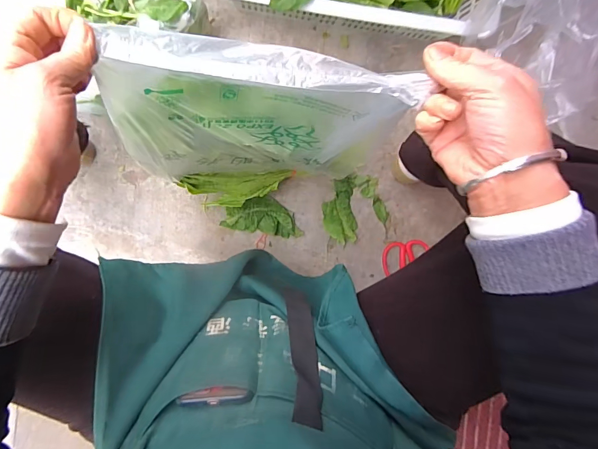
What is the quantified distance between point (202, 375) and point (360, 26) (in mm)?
687

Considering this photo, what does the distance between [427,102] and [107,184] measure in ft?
2.087

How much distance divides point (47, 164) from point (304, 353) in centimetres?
30.5

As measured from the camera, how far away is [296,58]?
0.958ft

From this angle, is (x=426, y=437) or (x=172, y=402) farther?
(x=426, y=437)

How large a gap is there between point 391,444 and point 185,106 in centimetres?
38.9

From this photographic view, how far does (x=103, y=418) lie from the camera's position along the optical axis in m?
0.382

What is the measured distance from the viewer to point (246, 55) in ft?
0.962

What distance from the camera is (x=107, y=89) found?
0.313 metres

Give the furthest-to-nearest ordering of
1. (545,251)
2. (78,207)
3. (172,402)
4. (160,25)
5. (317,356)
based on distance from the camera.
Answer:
1. (78,207)
2. (160,25)
3. (317,356)
4. (172,402)
5. (545,251)

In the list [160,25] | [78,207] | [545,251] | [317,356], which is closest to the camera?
[545,251]

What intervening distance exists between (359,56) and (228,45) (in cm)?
55.4

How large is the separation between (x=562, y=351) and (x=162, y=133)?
1.331 ft

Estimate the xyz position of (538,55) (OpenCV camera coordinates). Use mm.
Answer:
(377, -270, 646)

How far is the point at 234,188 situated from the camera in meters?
0.637

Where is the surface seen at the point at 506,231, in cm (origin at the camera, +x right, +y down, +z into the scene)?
(14.3, 0.5, 28.3)

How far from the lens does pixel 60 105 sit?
0.732 ft

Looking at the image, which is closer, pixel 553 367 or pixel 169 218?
pixel 553 367

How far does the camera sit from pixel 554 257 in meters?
0.268

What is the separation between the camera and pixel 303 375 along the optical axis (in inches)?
15.45

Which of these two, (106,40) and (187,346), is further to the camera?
(187,346)

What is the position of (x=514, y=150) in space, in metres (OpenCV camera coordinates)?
(0.138, -0.048, 0.262)

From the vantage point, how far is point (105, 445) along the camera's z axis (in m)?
0.375
